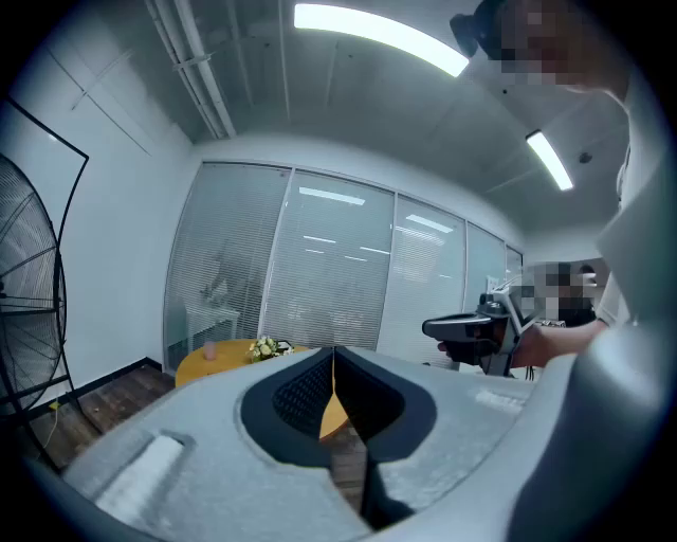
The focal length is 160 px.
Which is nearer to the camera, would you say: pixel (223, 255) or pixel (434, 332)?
pixel (434, 332)
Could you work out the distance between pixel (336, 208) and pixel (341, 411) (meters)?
1.55 m
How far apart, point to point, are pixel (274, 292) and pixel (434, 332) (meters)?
1.35 m
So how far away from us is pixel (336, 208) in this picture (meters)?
1.50 m
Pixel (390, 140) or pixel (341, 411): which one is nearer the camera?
pixel (341, 411)
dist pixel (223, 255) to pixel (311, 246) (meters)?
0.84 m
